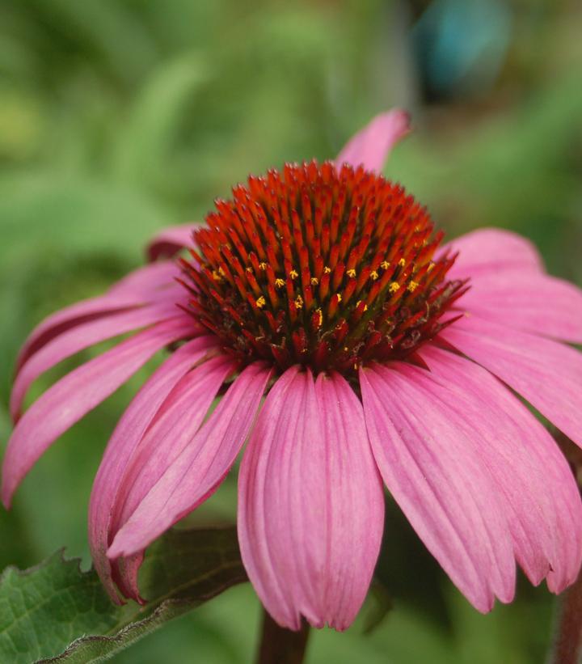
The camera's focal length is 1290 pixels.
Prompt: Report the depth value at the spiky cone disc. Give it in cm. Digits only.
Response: 16.4

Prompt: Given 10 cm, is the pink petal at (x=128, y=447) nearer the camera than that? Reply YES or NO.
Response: NO.

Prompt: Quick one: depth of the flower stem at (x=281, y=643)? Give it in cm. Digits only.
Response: 15.4

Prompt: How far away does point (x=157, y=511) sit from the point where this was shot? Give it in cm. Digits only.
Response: 14.0

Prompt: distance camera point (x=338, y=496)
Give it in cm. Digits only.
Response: 13.7

